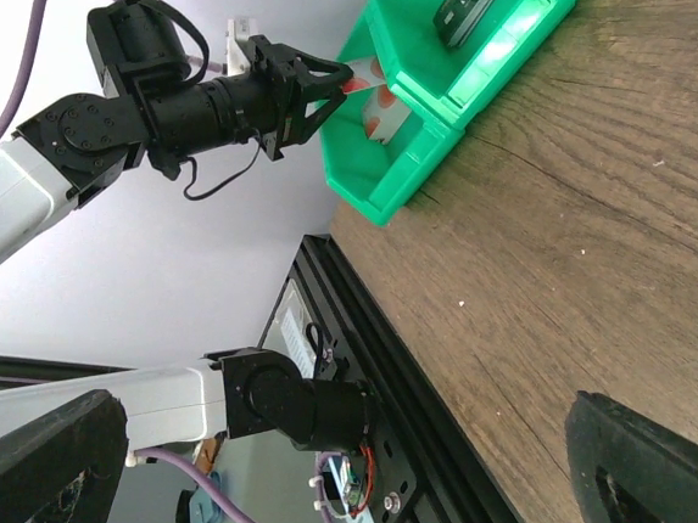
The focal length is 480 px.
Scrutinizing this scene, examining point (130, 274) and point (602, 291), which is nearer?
point (602, 291)

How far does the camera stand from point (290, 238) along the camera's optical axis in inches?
27.20

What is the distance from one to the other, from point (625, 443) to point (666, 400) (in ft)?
0.646

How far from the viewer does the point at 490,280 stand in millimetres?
353

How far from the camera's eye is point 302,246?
0.688 m

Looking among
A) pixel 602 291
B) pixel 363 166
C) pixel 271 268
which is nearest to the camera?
pixel 602 291

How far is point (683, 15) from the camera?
10.34 inches

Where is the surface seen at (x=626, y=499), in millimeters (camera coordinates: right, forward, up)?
(47, 82, -40)

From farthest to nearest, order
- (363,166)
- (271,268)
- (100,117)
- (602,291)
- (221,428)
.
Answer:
(271,268)
(363,166)
(221,428)
(100,117)
(602,291)

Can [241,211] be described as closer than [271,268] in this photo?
Yes

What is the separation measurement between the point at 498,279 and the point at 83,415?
1.007 feet

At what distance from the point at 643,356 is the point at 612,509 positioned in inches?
7.78

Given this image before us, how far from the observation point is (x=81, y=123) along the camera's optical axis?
1.072 ft

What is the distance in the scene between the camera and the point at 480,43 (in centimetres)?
41.0

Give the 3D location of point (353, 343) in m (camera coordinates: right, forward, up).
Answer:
(0.005, 0.497, -0.085)

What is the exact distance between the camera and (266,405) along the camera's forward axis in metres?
0.373

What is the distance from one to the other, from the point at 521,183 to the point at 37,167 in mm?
340

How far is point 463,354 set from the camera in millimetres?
362

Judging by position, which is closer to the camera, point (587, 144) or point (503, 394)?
point (587, 144)

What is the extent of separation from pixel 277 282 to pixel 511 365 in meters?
0.458

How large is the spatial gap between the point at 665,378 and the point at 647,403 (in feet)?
0.051

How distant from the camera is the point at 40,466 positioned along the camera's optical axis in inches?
2.74

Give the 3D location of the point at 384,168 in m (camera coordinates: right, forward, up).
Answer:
(0.037, 0.496, 0.098)
